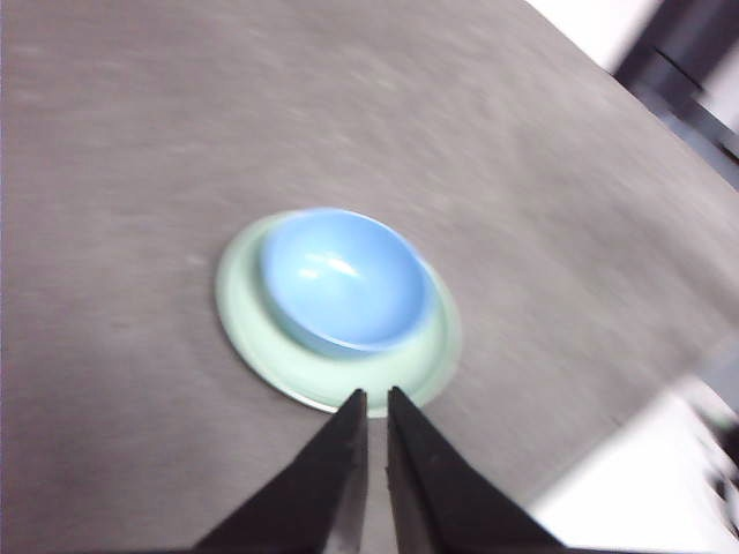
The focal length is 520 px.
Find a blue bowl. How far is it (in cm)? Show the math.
Location: (350, 289)
Endpoints: (283, 222), (401, 341)
Size in pixels = √((401 - 283)² + (341 - 222)²) = 168 px
Physical size ≈ 13.7 cm
Depth = focal length · physical size / size in pixels = 520 · 13.7 / 168 = 42.4 cm
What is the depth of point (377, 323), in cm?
44.7
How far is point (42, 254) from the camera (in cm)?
39.6
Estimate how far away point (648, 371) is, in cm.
54.8
